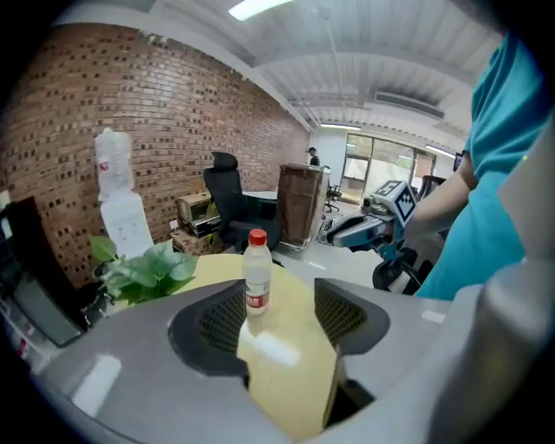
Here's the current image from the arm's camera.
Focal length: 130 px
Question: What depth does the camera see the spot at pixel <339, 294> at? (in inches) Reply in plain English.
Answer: From where the picture was taken, the spot at pixel <339, 294> is about 2.4 inches away.

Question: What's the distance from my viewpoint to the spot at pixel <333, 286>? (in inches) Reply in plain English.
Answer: The distance between the lens and the spot at pixel <333, 286> is 2.8 inches.

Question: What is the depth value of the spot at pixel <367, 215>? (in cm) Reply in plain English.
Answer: The estimated depth of the spot at pixel <367, 215> from the camera is 22.5 centimetres.

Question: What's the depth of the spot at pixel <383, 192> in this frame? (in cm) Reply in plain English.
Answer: From the viewpoint of this photo, the spot at pixel <383, 192> is 21.6 centimetres away.

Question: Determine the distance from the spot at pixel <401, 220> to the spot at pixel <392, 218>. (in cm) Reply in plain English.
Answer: The spot at pixel <392, 218> lies at a distance from the spot at pixel <401, 220> of about 2.1 centimetres.

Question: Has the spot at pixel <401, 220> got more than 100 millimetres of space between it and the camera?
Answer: Yes.

